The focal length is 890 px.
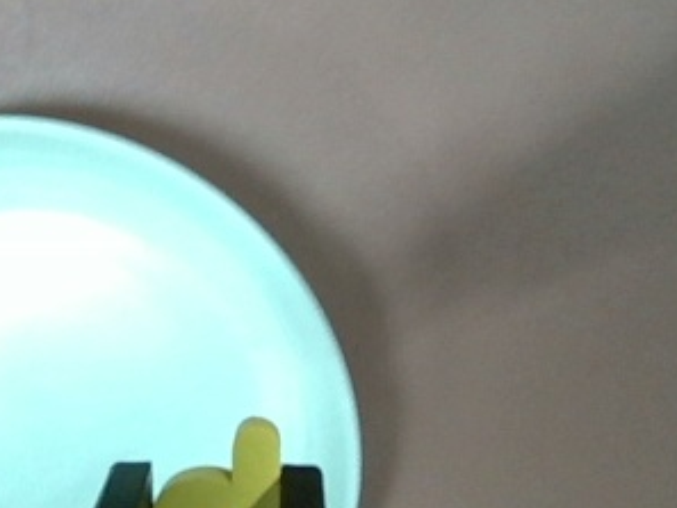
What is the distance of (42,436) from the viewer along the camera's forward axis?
0.910 feet

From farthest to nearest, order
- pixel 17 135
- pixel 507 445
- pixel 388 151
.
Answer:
pixel 507 445 > pixel 388 151 > pixel 17 135

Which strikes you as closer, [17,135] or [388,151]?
[17,135]

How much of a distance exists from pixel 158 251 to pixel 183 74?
53 mm

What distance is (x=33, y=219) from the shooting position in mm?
260

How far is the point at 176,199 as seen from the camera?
24.7 centimetres

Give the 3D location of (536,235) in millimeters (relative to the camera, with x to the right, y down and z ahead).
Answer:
(58, -6, 268)

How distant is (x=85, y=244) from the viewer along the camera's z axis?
0.861 feet

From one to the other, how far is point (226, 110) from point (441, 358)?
0.327 feet

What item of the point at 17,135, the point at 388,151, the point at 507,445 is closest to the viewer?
the point at 17,135

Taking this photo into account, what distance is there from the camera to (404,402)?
279 millimetres

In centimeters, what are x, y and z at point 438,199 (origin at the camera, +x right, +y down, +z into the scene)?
(2.9, -1.7, 26.5)

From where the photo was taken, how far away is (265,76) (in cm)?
25.7

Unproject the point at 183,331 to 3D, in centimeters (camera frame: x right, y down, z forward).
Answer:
(-4.7, 2.3, 26.8)

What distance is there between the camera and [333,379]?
0.823 ft

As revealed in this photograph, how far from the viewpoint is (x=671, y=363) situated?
0.907 ft

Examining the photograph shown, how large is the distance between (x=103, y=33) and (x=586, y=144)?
5.73 inches

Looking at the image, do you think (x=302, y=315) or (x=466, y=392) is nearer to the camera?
(x=302, y=315)

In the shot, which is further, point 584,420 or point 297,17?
point 584,420

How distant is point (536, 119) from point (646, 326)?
0.234ft

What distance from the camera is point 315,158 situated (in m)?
0.262

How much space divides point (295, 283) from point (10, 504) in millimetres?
126

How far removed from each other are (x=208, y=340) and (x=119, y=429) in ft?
0.138
